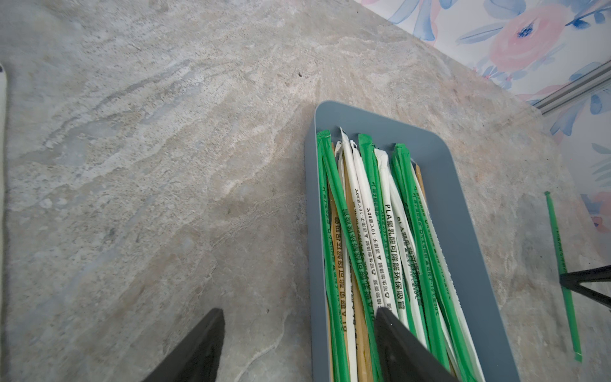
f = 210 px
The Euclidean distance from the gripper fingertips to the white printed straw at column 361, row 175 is 15.4 centimeters.
